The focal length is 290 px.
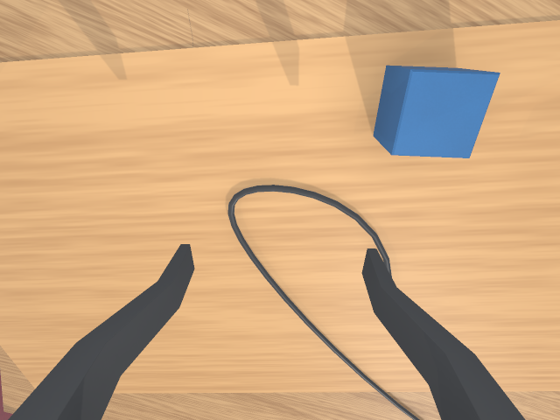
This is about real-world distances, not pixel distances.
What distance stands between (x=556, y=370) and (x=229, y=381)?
1.017 ft

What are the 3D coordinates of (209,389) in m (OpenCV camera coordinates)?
(-0.073, 0.187, 0.303)

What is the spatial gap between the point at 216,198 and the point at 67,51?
0.112 metres

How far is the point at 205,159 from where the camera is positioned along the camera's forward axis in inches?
7.16

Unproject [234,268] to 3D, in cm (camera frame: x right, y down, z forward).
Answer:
(-3.5, 4.5, 22.3)

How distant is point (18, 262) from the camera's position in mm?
227

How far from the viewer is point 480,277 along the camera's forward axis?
0.220 m

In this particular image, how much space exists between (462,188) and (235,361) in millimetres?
243

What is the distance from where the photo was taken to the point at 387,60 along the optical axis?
0.153 meters

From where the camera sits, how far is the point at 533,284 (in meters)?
0.222

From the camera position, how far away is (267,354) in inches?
10.72

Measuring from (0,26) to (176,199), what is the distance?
0.125 m

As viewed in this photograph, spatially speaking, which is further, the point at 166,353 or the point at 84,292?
the point at 166,353

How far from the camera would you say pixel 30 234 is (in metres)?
0.214

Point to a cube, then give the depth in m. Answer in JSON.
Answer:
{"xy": [432, 110], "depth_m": 0.128}

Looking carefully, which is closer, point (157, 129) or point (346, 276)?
point (157, 129)

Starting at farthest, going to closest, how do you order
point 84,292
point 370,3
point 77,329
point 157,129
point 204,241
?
point 77,329 > point 84,292 > point 204,241 > point 157,129 > point 370,3

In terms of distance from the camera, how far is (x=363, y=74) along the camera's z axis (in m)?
0.156
